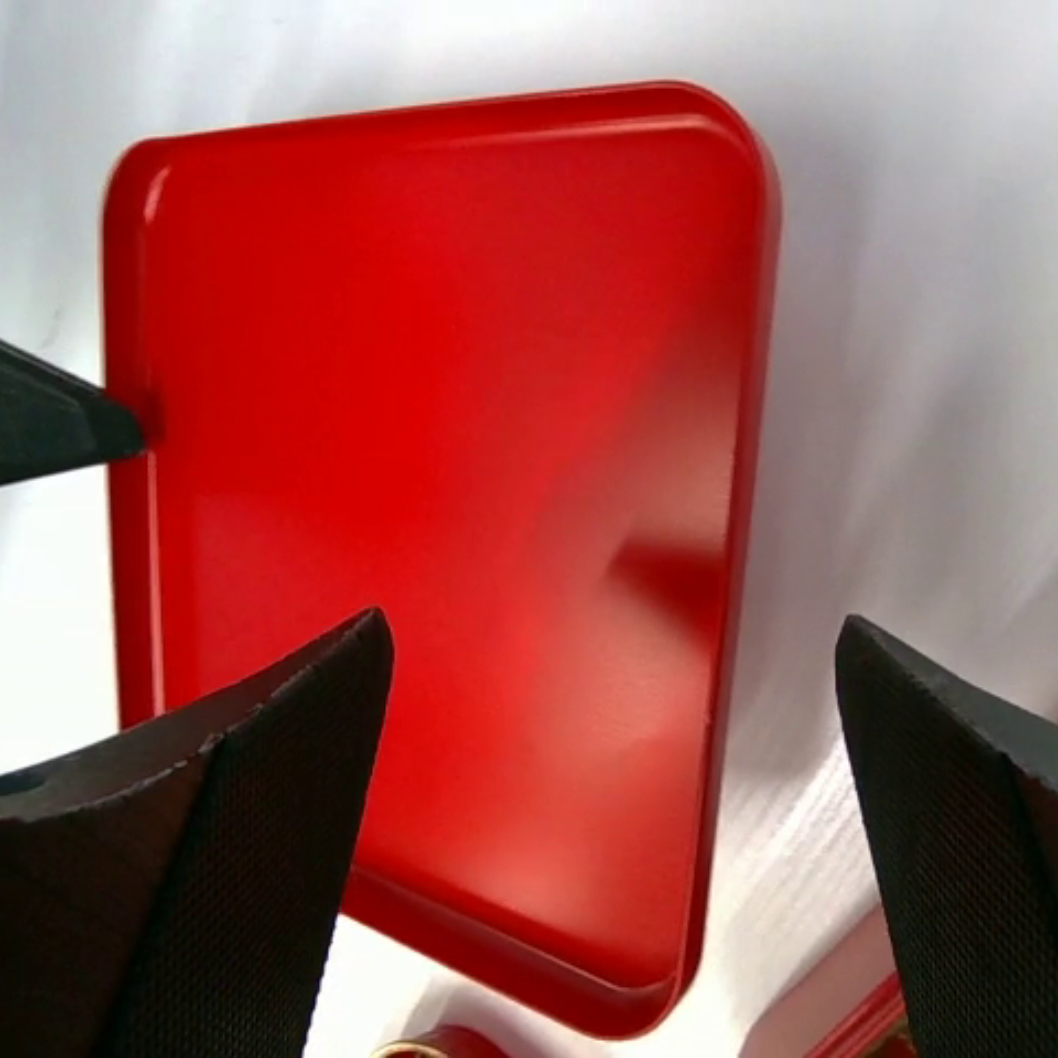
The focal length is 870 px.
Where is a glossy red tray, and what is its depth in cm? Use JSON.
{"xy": [435, 353], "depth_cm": 20.0}
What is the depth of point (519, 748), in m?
0.210
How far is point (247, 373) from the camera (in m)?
0.224
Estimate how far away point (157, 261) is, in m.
0.232
